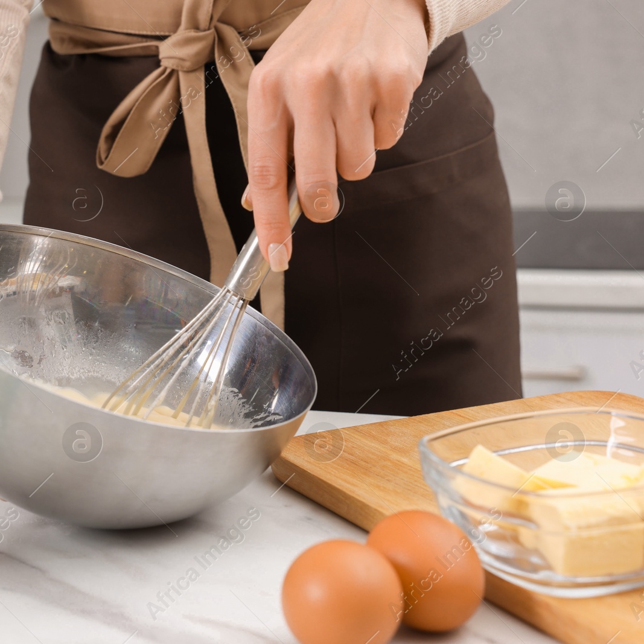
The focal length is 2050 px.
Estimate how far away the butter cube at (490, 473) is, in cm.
87.4
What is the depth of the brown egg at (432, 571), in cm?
85.0
